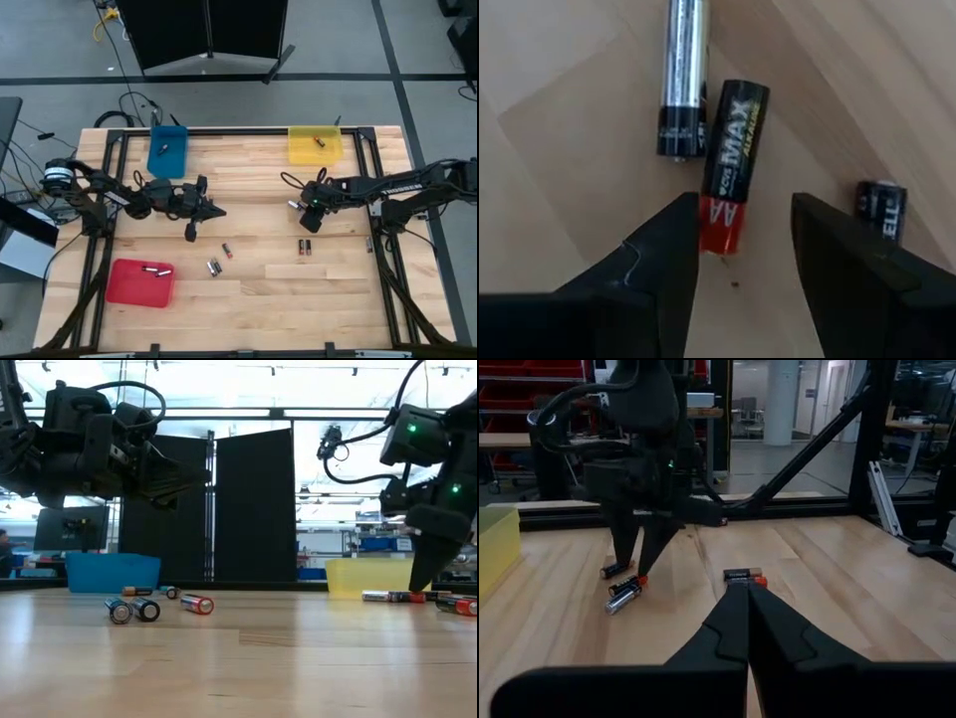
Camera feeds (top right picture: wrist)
The direct distance between the black-and-red battery at x=729, y=166 and the silver battery at x=684, y=69 works out to 31 millimetres.
The camera sees the black-and-red battery at x=729, y=166 at a depth of 114 millimetres.
Width-wise, the black-and-red battery at x=729, y=166 comes in at 14 millimetres.
At its longest, the black-and-red battery at x=729, y=166 measures roughly 50 millimetres.
Seen from the camera, the silver battery at x=684, y=69 lies at a depth of 116 millimetres.
